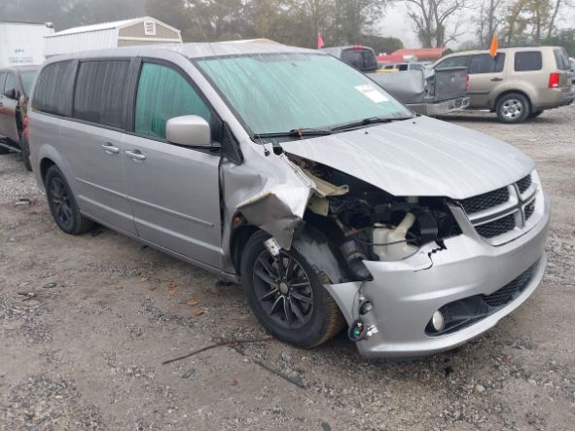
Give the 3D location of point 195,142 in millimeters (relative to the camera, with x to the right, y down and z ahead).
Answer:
(-579, -457, 3152)

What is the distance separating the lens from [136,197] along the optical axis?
399 cm

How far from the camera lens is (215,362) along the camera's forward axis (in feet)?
10.2

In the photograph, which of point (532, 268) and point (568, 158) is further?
point (568, 158)

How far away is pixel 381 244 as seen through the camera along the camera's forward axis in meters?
2.68

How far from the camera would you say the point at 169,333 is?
3468 mm

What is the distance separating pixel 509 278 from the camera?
2848 mm

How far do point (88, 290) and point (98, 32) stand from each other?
64.0 ft

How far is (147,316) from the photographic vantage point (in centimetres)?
371

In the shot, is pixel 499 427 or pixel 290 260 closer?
pixel 499 427

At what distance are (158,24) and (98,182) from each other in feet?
74.7

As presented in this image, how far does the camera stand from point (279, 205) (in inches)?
107

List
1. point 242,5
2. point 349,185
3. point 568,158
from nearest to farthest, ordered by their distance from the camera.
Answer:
point 349,185 < point 568,158 < point 242,5

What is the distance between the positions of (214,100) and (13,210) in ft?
14.7

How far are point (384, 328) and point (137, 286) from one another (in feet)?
7.71

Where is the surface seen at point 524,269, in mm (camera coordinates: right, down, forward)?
(1399, 321, 3005)

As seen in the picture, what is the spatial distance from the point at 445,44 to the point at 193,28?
24570mm

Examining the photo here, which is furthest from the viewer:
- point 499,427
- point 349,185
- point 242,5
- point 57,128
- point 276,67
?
point 242,5

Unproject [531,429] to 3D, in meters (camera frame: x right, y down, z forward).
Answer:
(1.19, 1.05, 2.49)

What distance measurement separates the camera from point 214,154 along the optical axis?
328 centimetres

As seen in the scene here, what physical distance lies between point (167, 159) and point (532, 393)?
2687mm

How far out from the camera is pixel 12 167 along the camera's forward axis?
30.0ft

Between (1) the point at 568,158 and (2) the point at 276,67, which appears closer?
(2) the point at 276,67
